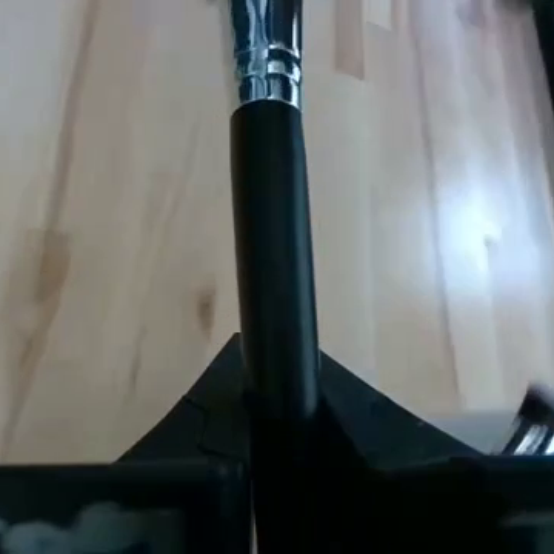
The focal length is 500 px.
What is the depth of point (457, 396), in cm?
26.5
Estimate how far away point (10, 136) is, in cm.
20.8
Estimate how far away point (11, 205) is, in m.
0.200
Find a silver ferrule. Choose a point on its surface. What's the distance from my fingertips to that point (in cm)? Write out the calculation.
Where the fingertips would meet: pixel (277, 357), depth ≈ 10.9 cm
Silver ferrule: pixel (273, 59), depth ≈ 8.5 cm
Ahead = object depth - fingertip depth = 8.5 - 10.9 = -2.4 cm
Right of the fingertips ≈ -0.3 cm
Down from the fingertips ≈ -5.5 cm
Straight-line distance = √(ahead² + right² + down²) = √((-2.4)² + (-0.3)² + (-5.5)²) = 6.0 cm
